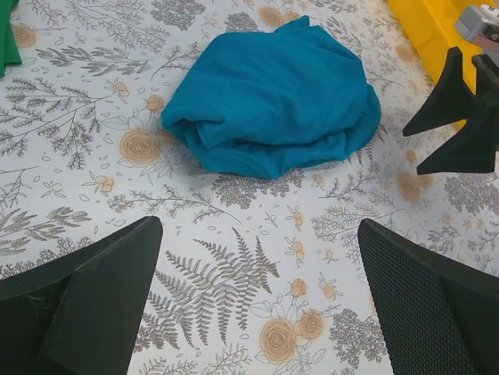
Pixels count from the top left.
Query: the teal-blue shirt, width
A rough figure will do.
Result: 17 cm.
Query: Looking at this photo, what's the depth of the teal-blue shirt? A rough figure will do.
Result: 36 cm.
